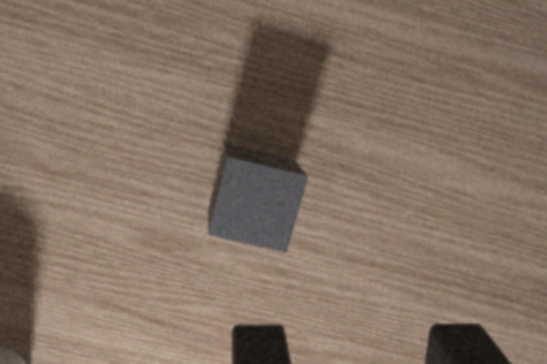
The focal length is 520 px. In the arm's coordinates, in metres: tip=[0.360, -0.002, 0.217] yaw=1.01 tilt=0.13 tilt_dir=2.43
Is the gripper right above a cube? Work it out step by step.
Cube: at (256, 198)
Going straight down, the gripper lands at: (242, 130)
Error right in the picture: about 0.006 m
Error up in the picture: about -0.039 m
Picture right, in the arm's axes = (cos(yaw), sin(yaw)) = (cos(1.01), sin(1.01)) = (0.532, 0.847)
Picture up, in the arm's axes = (-sin(yaw), cos(yaw)) = (-0.847, 0.532)
Move = error right * picture right + error up * picture up = 0.006 * (0.532, 0.847) + (-0.039) * (-0.847, 0.532) = (0.036, -0.016) m
Target = tip + move = (0.360, -0.002) + (0.036, -0.016) = (0.396, -0.018) m
Length of the move = sqrt(0.036^2 + (-0.016)^2) = 0.039 m
Lined up (within 0.02 m)? 0.039 >= 0.02, so no
